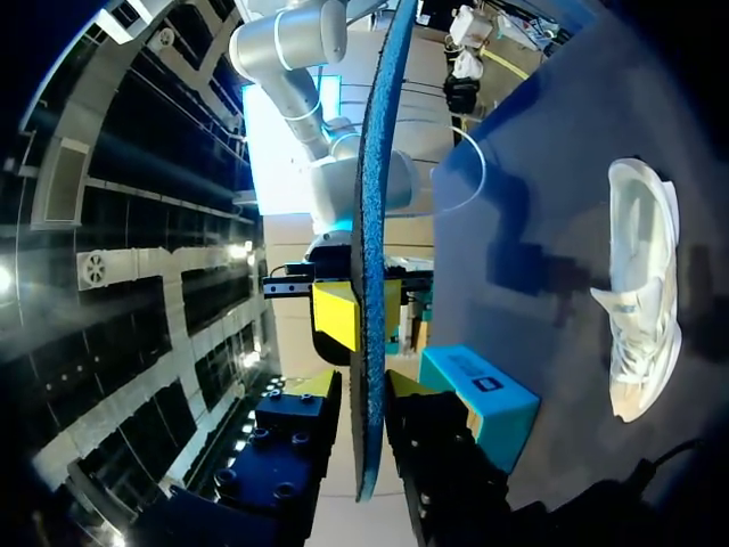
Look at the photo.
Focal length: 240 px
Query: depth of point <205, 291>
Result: 4.644 m.
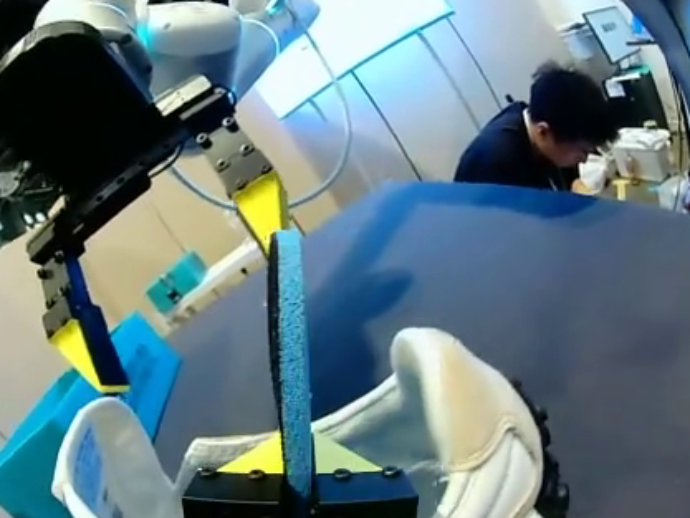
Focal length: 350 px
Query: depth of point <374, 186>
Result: 2.106 m.
